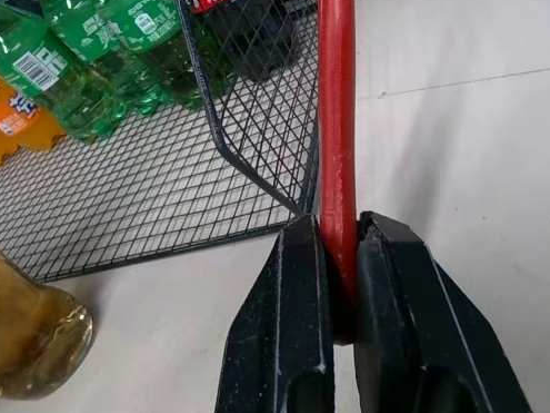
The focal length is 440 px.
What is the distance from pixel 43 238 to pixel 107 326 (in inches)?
5.02

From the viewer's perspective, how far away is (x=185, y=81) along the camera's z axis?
33.4 centimetres

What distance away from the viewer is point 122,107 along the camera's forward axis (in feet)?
1.341

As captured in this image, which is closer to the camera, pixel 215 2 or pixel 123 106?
pixel 215 2

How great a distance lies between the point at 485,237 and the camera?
0.167 m

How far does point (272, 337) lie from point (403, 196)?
0.489ft

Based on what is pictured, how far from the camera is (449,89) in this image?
231 millimetres

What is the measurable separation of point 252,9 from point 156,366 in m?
0.227

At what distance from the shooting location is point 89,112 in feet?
1.281

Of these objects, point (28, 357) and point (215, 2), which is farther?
point (215, 2)

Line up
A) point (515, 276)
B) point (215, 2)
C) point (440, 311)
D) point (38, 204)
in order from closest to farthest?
point (440, 311) < point (515, 276) < point (215, 2) < point (38, 204)

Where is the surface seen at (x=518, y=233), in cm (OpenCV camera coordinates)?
(9.3, 1.0, 16.2)

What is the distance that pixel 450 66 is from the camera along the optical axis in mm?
244

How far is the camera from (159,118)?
1.259ft

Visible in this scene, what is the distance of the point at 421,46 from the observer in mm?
269

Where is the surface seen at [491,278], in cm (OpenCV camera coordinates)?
(7.9, 2.6, 15.6)

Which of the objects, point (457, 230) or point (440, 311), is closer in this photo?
point (440, 311)

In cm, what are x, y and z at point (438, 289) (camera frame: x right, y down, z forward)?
(2.5, 1.3, 6.7)

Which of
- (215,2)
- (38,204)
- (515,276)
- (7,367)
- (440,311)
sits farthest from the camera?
(38,204)

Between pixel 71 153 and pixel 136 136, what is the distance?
0.088m

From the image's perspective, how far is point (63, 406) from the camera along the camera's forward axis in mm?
221

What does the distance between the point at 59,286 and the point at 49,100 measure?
6.91 inches

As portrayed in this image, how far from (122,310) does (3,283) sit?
0.059 meters
